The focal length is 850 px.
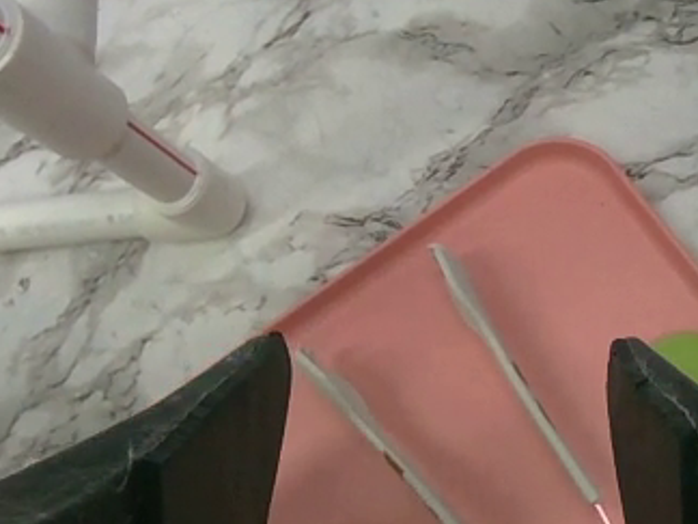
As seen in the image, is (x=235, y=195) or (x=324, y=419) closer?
(x=324, y=419)

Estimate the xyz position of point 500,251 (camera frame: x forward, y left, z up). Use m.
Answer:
(0.382, -0.070, 0.005)

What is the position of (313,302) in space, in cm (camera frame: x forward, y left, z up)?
(40.0, 1.5, -1.9)

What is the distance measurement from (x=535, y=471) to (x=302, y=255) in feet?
0.499

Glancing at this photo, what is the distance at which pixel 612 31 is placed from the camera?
0.394 metres

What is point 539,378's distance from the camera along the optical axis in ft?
1.186

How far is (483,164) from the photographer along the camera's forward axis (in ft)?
1.311

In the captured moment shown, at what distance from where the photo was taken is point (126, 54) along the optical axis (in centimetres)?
49.1

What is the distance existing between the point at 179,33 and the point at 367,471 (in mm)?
263

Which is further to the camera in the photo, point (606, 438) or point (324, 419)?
point (324, 419)

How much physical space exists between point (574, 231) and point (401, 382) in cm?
10.3

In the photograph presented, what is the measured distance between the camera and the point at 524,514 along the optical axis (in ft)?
1.145

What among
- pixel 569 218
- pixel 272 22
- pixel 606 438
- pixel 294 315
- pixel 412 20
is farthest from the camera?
pixel 272 22

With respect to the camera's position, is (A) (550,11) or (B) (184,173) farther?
(A) (550,11)

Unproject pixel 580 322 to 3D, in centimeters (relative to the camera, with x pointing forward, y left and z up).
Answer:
(36.1, -10.1, -2.6)

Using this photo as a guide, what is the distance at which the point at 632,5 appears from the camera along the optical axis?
395 mm

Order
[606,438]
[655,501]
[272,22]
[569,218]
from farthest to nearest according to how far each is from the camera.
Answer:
1. [272,22]
2. [569,218]
3. [606,438]
4. [655,501]

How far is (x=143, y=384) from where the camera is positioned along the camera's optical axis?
43.1 centimetres

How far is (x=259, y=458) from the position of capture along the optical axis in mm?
137

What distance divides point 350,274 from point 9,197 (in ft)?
0.696

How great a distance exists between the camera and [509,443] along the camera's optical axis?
359mm

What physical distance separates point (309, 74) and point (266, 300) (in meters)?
0.121

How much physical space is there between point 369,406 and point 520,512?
0.269 ft
